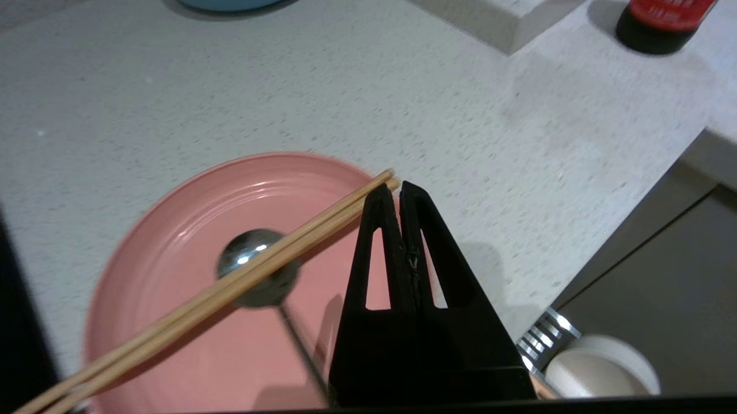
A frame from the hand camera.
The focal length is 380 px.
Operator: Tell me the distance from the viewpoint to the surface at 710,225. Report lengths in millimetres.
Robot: 372mm or so.
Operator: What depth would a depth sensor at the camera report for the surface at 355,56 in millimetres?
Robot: Maybe 362mm.
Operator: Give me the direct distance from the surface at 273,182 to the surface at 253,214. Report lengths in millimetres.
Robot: Approximately 28mm.
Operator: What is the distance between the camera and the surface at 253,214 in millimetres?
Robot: Somewhere near 272mm.
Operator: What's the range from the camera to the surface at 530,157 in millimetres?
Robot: It's 286mm away.
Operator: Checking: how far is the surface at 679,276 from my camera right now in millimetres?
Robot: It's about 436mm away.
